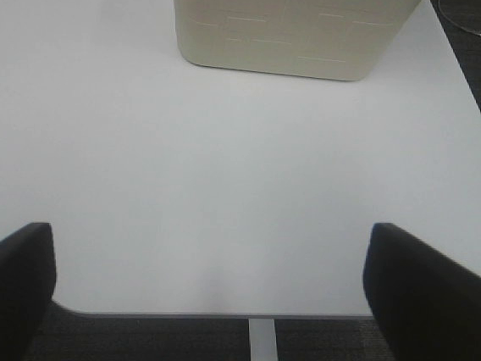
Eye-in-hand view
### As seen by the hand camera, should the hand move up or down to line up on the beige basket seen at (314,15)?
Up

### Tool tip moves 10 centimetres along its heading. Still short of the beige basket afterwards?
Yes

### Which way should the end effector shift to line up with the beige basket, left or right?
Right

